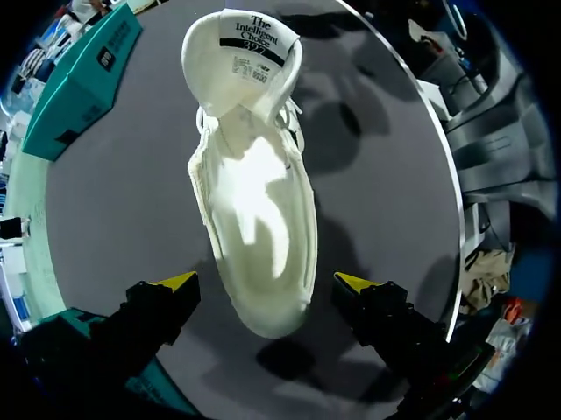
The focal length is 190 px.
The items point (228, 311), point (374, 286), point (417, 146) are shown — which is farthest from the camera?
point (417, 146)

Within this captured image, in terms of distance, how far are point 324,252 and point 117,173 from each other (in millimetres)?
328

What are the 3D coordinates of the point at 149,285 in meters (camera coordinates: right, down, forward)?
(-0.055, 0.034, 0.064)

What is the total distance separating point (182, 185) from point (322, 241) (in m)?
0.19

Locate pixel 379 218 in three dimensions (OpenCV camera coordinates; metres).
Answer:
(0.141, 0.012, 0.219)

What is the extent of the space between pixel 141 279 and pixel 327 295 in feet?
0.85

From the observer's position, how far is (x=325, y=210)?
21.7cm

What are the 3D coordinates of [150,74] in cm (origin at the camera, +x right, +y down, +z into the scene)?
(-23.5, -25.6, 22.1)

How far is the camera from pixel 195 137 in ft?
0.71

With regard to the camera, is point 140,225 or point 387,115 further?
point 387,115

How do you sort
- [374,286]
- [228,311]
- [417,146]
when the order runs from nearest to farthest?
[374,286], [228,311], [417,146]

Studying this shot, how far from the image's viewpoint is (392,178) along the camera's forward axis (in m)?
0.22

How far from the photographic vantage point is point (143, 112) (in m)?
0.22

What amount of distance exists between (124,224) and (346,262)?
1.038ft

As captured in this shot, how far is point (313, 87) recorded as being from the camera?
22.6cm

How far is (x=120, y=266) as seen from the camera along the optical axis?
0.669ft

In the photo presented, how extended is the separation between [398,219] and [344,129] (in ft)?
0.48

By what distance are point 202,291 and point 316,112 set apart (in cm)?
28.1

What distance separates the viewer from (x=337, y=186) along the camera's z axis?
21.9 centimetres

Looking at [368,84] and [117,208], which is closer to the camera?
[117,208]

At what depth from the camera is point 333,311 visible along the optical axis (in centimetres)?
21.1

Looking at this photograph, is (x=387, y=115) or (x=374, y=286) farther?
(x=387, y=115)

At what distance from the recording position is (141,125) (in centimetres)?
21.5
